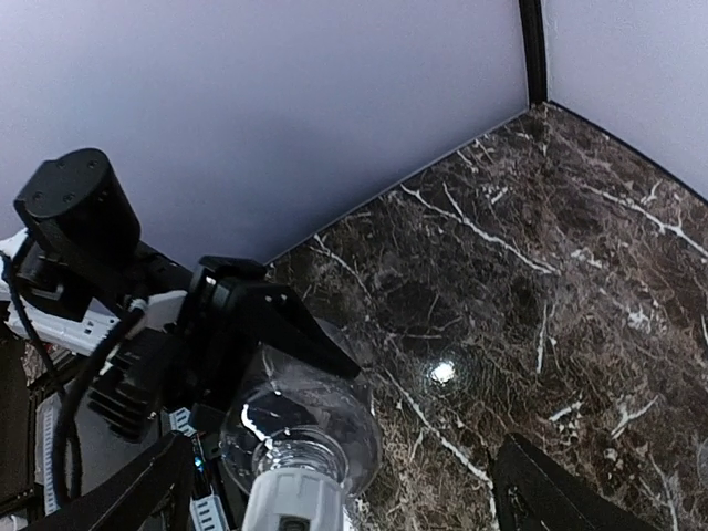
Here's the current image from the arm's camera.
**Check whether the end effector's approach axis comes within 2.1 centimeters of the bottle. (Y/N)**
N

**How far is the white cap displaced sideways from the gripper fingers (cm)?**
left by 1.6

**Compute the distance along the gripper's forward axis from the finger tips to the bottle. Measure in cm.**
3.3

**How far should the fingers shift up or down, in the wrist frame, to be in line with the white cap (cm)?**
down by 1.6

